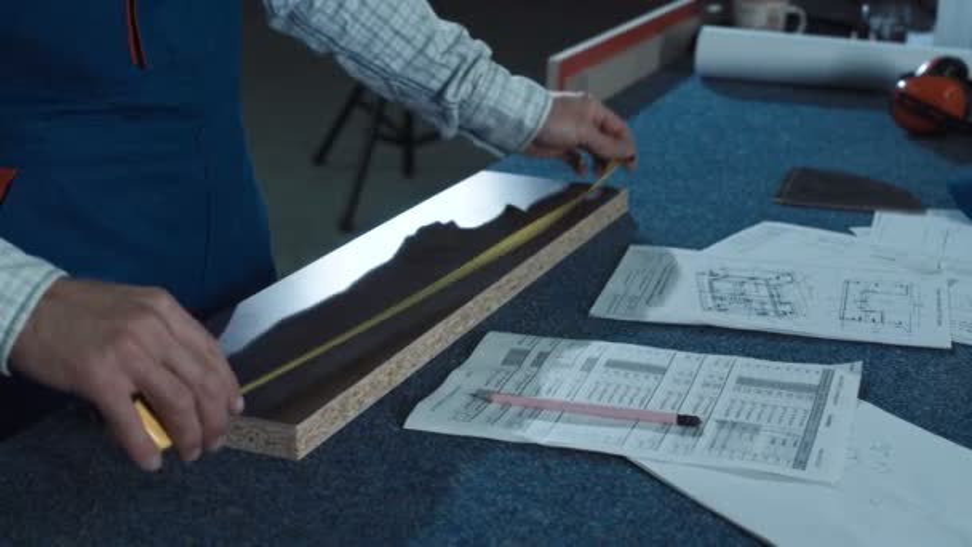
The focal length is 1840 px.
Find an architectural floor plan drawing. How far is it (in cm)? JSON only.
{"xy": [779, 296], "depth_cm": 148.3}
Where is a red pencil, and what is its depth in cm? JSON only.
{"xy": [590, 410], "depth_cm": 127.6}
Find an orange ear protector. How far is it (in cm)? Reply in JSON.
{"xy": [934, 98], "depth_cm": 195.9}
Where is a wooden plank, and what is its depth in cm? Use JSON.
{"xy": [384, 287], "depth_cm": 144.4}
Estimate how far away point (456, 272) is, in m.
1.471
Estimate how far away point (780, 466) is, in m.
1.214
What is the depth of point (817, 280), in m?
1.520
